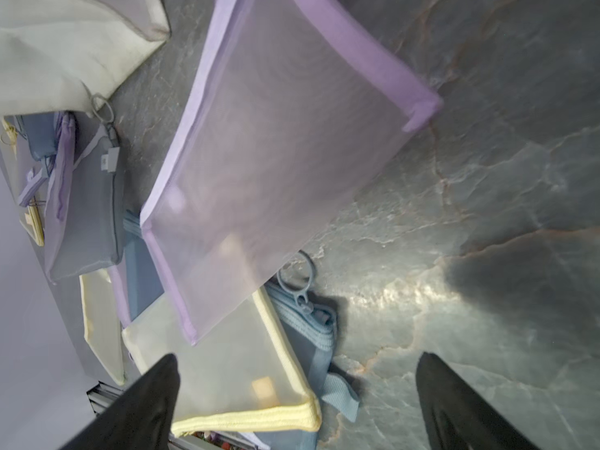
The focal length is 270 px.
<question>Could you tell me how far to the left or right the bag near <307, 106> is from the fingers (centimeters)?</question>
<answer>Right 0.4 cm</answer>
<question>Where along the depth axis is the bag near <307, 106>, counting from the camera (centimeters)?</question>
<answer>~13.5 cm</answer>
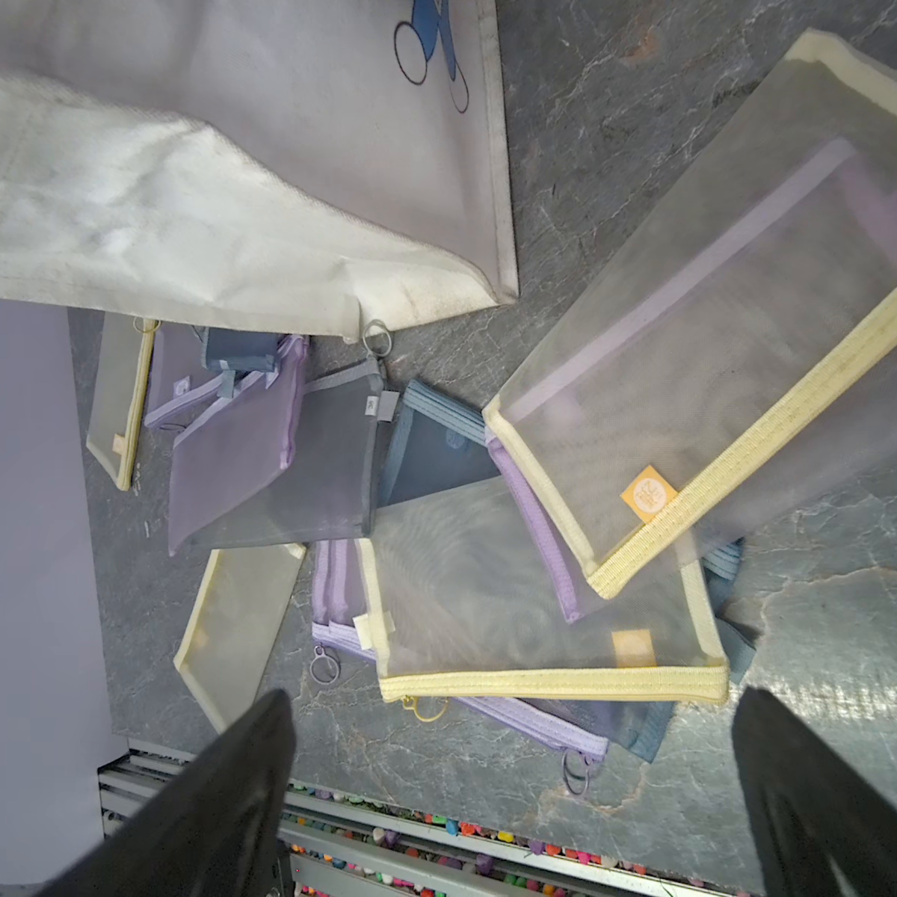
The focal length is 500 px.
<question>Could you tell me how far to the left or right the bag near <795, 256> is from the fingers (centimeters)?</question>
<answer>Right 11.8 cm</answer>
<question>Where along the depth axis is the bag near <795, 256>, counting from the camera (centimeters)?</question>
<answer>~21.4 cm</answer>
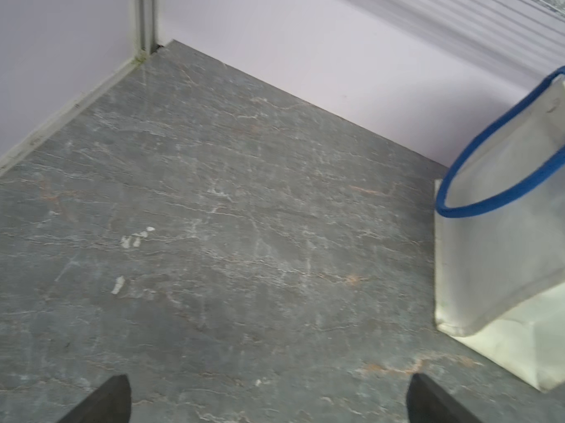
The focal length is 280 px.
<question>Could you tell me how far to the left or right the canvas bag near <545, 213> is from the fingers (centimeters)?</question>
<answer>Right 28.5 cm</answer>
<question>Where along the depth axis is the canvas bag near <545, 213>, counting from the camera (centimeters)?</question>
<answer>~27.9 cm</answer>
